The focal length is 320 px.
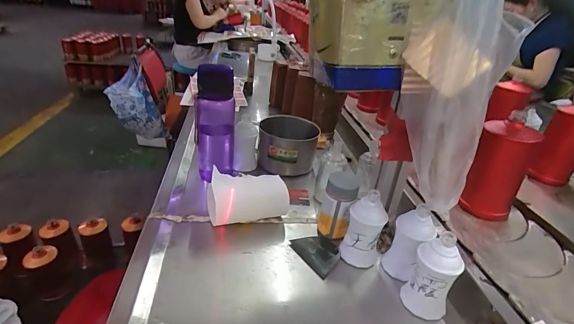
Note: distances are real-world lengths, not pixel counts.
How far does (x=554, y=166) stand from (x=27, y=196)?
78.67 inches

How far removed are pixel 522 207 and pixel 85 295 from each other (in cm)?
93.2

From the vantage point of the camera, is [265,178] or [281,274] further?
[265,178]

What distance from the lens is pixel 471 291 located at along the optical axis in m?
0.461

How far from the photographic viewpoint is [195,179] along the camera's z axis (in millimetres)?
698

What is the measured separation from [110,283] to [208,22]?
1721 mm

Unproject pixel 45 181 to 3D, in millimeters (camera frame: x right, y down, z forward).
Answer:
(-1191, 95, 1591)

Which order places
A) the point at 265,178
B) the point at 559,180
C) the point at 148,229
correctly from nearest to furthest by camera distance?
the point at 148,229
the point at 265,178
the point at 559,180

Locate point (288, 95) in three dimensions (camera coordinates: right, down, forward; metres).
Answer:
(0.006, -0.229, 1.118)

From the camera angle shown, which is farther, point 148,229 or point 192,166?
point 192,166

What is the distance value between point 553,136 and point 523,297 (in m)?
0.443

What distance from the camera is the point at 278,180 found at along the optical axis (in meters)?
0.584

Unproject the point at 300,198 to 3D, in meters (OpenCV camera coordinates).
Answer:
(0.026, 0.073, 0.645)

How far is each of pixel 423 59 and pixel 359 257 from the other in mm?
297

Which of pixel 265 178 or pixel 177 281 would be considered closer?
pixel 177 281

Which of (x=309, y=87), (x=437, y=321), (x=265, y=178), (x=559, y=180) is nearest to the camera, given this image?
(x=437, y=321)

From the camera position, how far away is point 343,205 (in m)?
0.510

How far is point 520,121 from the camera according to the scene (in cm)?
54.5

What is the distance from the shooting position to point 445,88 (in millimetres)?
368

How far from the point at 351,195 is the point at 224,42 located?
73.43 inches

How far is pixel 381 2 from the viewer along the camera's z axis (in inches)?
13.72

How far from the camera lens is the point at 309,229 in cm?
56.2

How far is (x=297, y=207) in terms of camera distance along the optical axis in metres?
0.615
